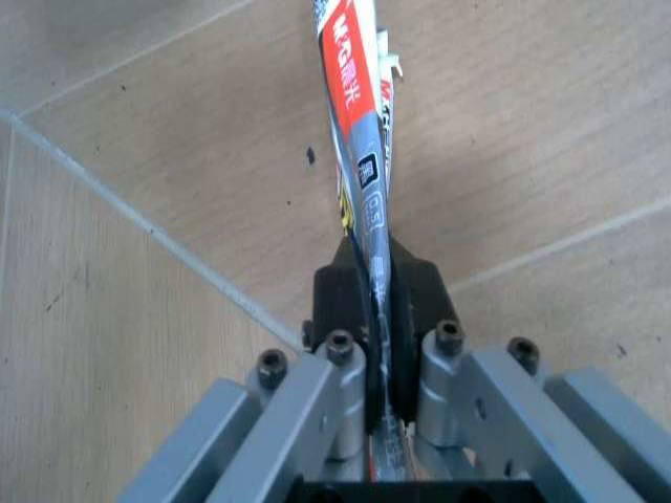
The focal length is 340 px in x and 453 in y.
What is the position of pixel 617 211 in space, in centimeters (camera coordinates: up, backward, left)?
(1.3, -12.5, -10.6)

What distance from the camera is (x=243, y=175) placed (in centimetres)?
16.1

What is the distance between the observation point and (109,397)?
14.9 cm

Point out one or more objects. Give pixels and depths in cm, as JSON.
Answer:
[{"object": "tube", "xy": [362, 146], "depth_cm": 11.9}]

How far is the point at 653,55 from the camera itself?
136mm

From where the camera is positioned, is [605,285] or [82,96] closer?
[605,285]

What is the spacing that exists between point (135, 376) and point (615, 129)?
0.700 ft

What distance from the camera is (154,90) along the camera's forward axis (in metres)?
0.18

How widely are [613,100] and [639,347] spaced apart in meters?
0.07

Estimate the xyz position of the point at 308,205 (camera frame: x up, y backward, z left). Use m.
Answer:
(0.016, -0.151, 0.010)

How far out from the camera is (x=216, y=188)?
16.3 cm

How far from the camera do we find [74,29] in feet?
0.69

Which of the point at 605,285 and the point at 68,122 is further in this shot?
the point at 68,122

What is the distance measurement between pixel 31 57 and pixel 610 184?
31.5cm

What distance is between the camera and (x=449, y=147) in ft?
0.47

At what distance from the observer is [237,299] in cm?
14.8

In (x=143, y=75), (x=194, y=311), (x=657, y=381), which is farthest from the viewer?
(x=143, y=75)
